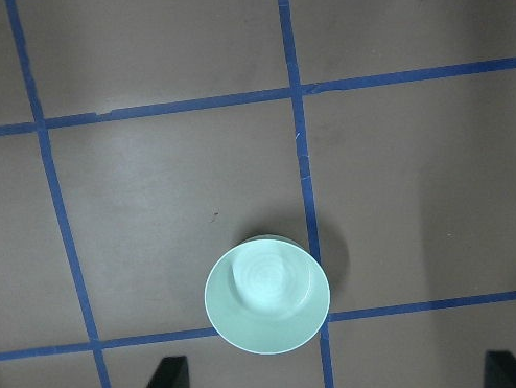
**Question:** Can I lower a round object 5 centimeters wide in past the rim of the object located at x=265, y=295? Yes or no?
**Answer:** yes

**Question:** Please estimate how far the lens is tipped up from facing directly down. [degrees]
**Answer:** 15

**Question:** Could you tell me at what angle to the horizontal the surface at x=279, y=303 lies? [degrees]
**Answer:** 4

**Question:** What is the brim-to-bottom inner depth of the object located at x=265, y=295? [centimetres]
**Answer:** 4

